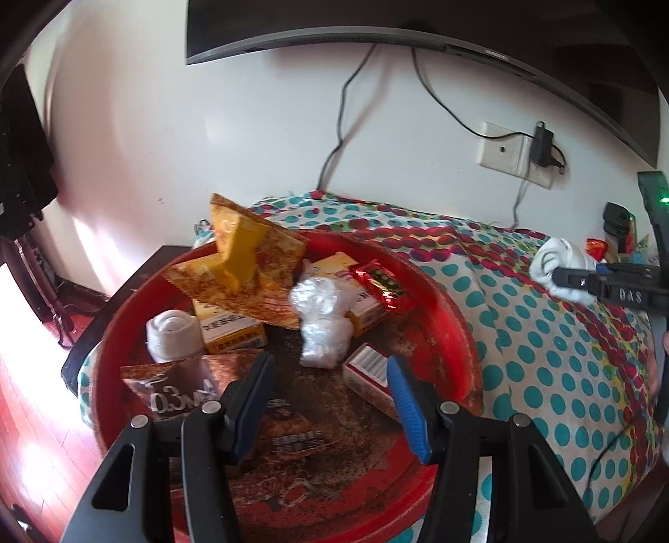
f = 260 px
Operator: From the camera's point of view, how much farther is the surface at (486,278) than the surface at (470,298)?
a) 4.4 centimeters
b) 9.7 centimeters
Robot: a
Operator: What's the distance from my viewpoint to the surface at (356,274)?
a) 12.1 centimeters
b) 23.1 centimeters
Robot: b
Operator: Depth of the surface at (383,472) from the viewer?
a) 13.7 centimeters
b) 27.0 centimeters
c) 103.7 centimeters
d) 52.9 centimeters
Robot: a
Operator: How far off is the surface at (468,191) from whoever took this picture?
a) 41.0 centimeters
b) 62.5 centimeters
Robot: a
